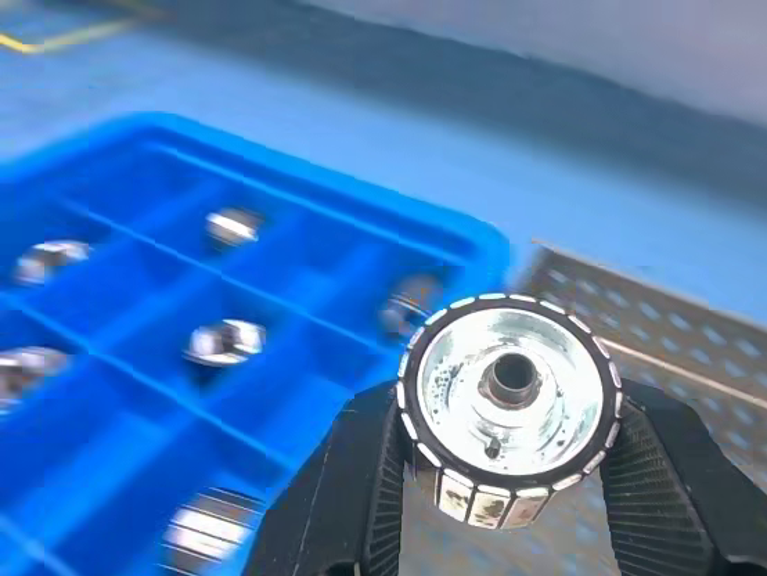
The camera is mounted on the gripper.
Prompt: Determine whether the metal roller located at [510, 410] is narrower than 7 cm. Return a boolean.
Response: True

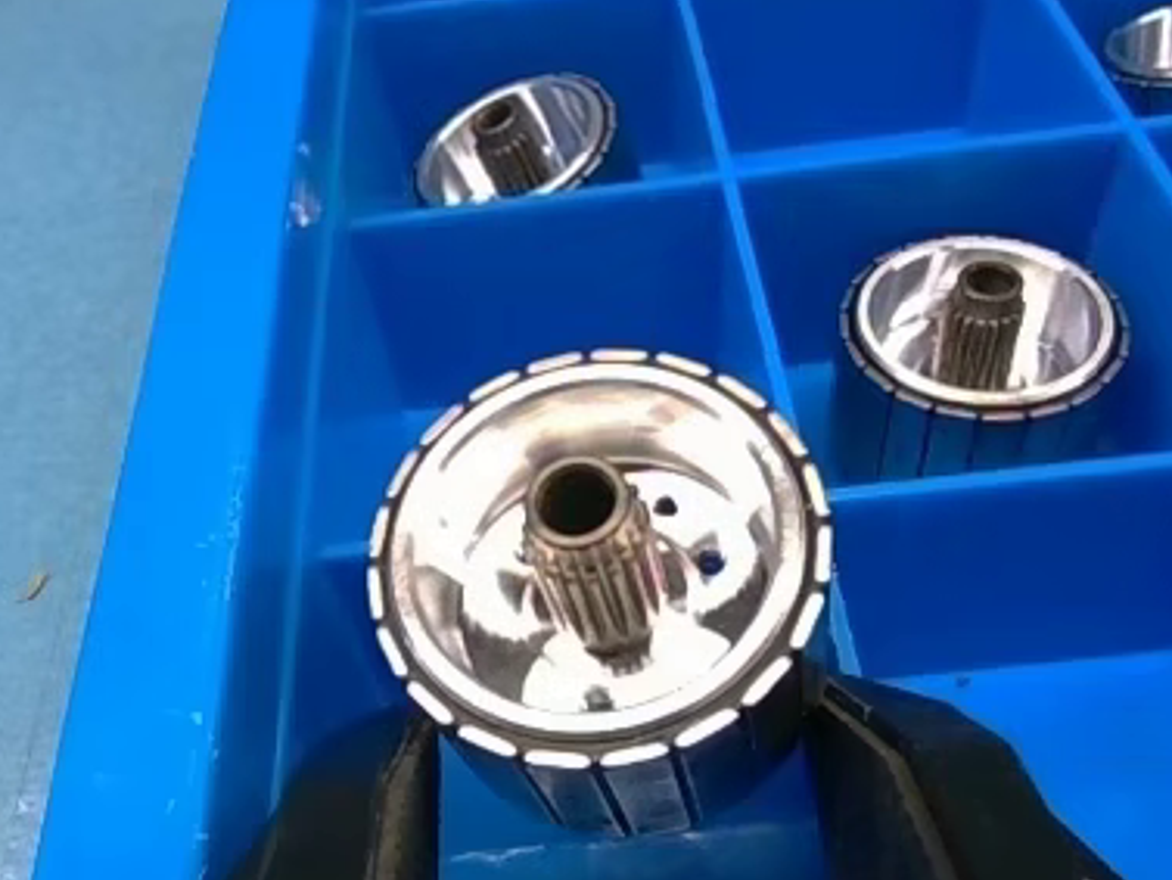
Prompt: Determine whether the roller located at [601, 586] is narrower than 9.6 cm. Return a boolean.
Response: True

